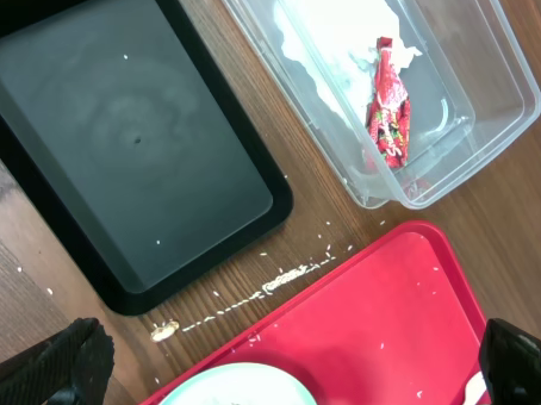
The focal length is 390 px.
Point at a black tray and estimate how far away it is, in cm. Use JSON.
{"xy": [117, 129], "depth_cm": 35.3}
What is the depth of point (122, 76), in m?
0.354
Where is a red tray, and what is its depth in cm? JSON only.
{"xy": [373, 336], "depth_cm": 43.1}
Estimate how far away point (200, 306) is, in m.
0.378
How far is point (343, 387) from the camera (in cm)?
42.1
